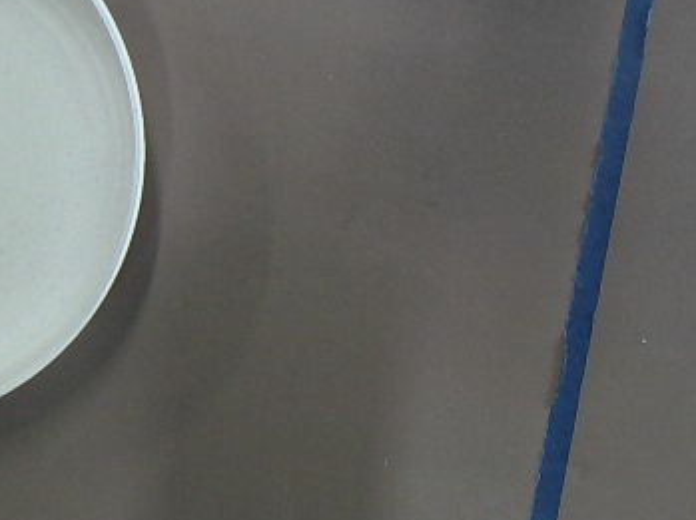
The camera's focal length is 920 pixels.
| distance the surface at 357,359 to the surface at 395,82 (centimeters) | 10.6 |
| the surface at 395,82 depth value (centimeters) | 34.8 |
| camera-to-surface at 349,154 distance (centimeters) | 35.2 |
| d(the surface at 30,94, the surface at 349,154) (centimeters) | 12.5 |
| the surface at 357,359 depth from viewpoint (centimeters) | 35.5 |
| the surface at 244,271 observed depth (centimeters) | 36.2 |
